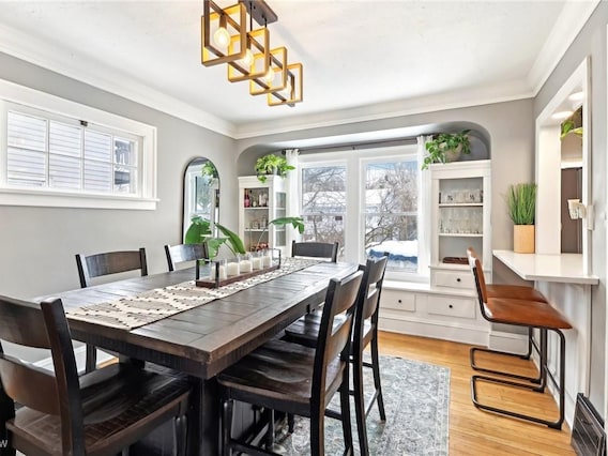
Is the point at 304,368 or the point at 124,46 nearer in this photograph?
the point at 304,368

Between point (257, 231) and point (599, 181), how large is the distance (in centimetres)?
360

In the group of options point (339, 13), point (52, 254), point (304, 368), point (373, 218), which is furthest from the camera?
point (373, 218)

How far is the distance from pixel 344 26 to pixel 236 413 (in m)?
2.36

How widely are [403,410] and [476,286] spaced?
983 mm

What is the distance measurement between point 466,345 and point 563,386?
1313mm

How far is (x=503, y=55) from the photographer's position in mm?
2587

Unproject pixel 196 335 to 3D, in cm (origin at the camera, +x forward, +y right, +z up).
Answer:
(103, -35, -35)

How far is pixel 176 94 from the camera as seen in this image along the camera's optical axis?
3.27 metres

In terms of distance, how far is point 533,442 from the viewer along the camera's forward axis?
1.88 meters

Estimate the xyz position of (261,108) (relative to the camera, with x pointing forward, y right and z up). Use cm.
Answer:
(375, -49, 138)

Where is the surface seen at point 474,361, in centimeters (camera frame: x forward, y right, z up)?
(291, 148, -116)

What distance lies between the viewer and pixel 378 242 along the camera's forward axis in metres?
4.24

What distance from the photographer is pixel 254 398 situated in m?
1.25

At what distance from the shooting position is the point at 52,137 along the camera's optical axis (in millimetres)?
2448

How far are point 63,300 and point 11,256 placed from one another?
124cm

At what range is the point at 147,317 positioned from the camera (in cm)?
120

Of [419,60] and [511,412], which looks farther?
[419,60]

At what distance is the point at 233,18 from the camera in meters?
1.88

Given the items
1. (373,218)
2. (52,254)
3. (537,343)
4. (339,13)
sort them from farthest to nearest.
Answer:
(373,218), (537,343), (52,254), (339,13)

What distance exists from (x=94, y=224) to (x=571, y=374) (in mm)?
3643

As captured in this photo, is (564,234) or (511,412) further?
(564,234)

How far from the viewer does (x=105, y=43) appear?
231 centimetres
